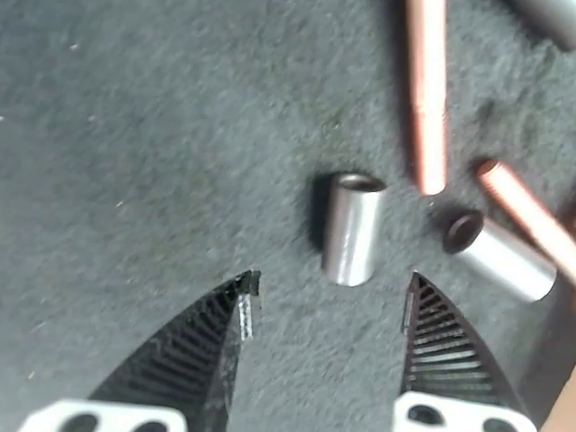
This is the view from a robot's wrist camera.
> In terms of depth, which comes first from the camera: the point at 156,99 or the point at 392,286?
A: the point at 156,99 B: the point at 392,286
A
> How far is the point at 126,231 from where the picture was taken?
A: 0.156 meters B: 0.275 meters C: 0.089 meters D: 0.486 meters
A
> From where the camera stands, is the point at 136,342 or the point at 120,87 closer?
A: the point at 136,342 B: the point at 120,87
B
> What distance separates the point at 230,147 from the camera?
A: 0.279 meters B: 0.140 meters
B
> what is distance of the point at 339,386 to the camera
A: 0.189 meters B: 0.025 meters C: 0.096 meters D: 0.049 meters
A
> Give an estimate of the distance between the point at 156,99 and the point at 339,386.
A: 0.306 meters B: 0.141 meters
B
